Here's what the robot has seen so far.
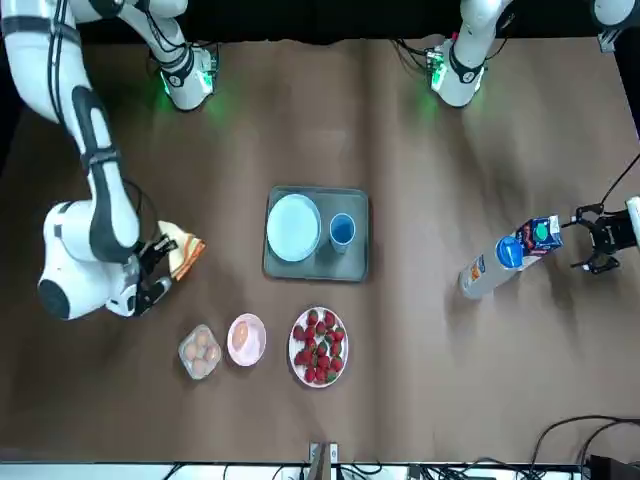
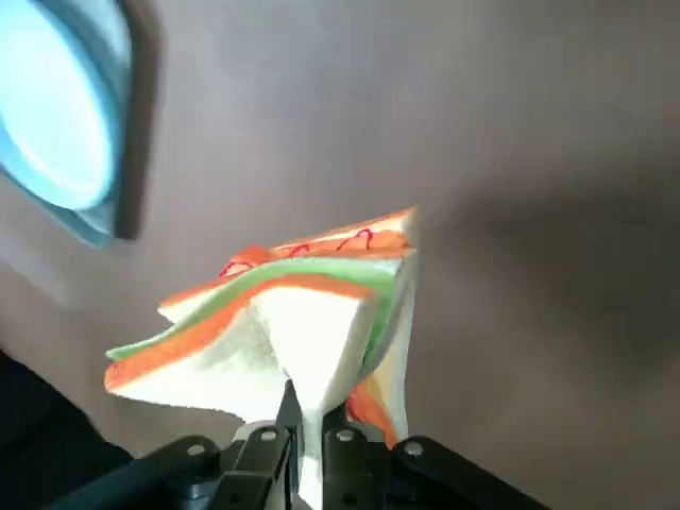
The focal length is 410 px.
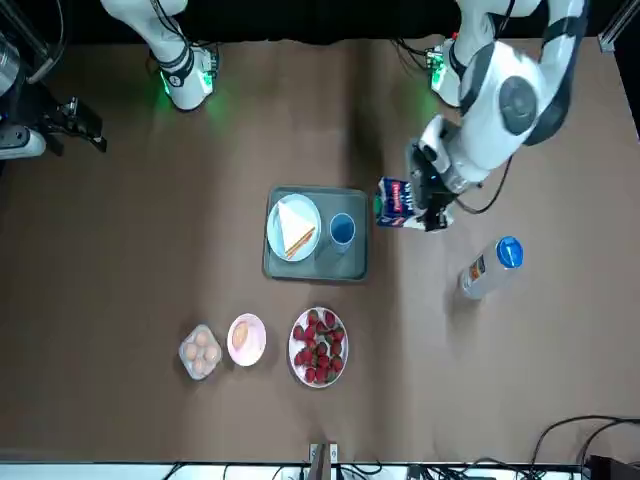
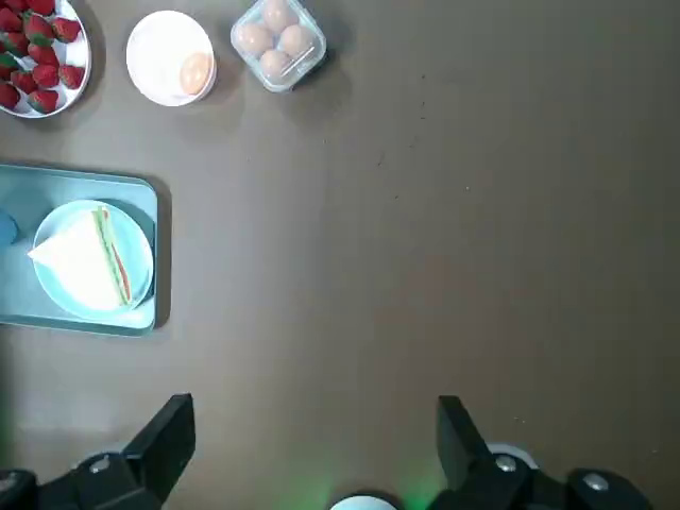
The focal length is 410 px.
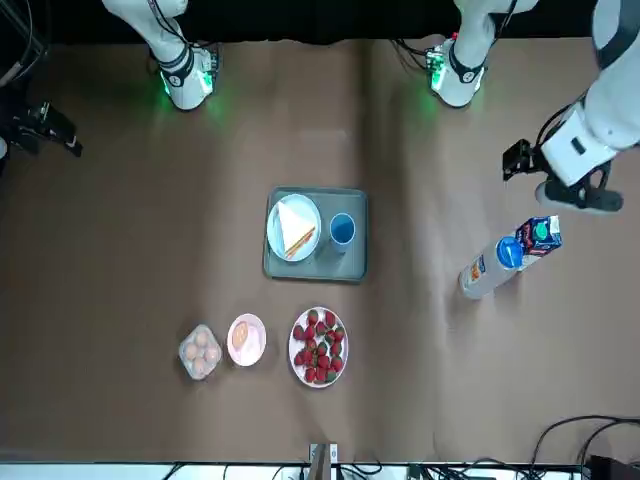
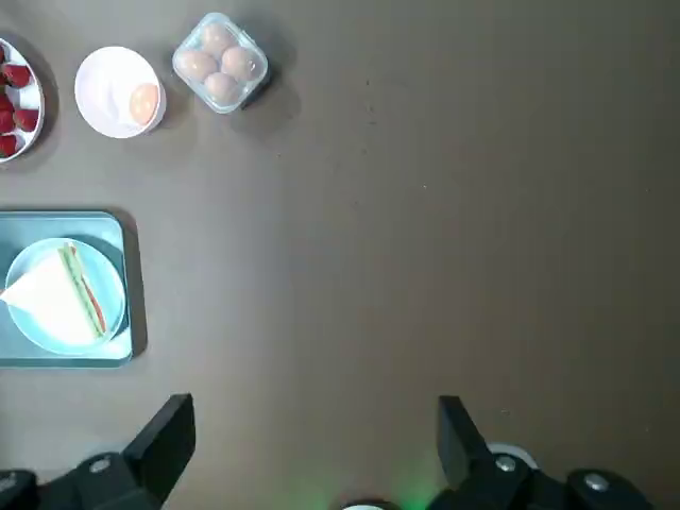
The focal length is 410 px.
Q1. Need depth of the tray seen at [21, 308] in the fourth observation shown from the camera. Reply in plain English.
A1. Maybe 0.660m.

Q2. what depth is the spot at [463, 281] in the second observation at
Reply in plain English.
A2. Close to 0.275m.

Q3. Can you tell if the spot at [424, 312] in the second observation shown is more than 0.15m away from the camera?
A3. Yes.

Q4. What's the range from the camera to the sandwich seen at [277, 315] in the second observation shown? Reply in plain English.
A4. Close to 0.128m.

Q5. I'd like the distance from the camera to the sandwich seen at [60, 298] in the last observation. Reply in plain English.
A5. The camera is 0.593m from the sandwich seen at [60, 298] in the last observation.

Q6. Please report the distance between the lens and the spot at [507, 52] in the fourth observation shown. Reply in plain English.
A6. That's 0.564m.

